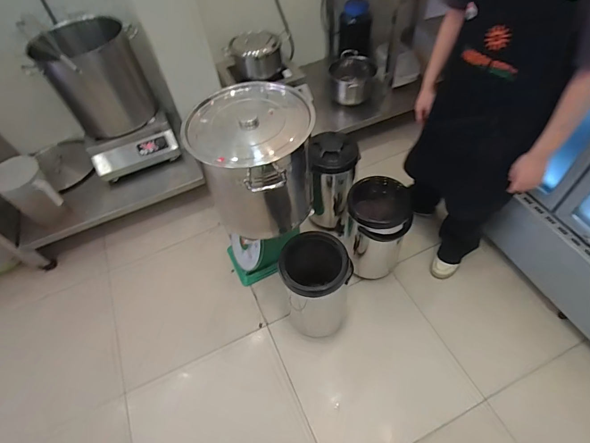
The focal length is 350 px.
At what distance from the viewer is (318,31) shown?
2.098 metres

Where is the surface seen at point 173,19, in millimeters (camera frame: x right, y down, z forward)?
(-537, -893, 1536)

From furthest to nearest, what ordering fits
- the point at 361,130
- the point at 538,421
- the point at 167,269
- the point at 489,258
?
the point at 361,130 → the point at 167,269 → the point at 489,258 → the point at 538,421

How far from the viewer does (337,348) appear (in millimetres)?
1394

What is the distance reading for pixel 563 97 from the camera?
2.662ft

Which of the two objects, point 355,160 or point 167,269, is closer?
point 355,160

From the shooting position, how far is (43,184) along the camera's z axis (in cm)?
145.2

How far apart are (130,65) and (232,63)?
50.4cm

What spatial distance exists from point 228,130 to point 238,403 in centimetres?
101.7

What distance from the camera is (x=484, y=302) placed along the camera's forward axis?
1.463 metres

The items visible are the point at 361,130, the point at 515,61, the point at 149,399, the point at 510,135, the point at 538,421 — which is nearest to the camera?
the point at 515,61

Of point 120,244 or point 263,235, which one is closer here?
point 263,235

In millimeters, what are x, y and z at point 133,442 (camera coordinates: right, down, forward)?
(-590, 808, 1266)

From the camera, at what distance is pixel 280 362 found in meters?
1.383

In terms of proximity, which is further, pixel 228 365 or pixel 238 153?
pixel 228 365

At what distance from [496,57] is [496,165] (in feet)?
1.134

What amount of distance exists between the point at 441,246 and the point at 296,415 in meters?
0.917

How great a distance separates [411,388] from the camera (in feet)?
4.210

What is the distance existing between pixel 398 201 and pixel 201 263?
3.037 feet

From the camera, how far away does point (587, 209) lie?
1.095 meters

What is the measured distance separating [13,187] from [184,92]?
0.870m

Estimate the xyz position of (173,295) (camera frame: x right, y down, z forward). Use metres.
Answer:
(-0.547, 0.334, 1.565)

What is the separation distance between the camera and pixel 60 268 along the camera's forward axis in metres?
1.715
